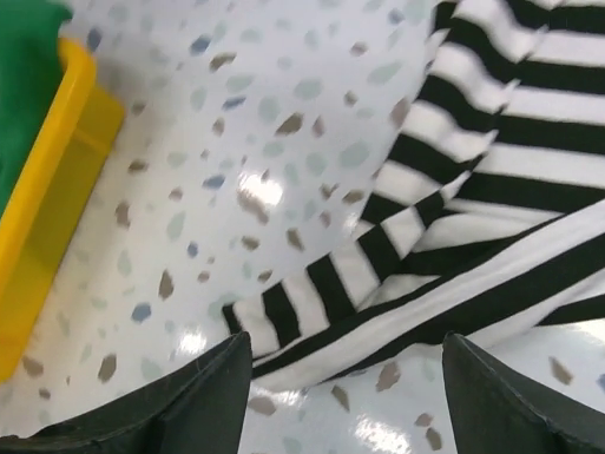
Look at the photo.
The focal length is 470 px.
distance from fingertips to the cloth located at 12,64: 274 mm.
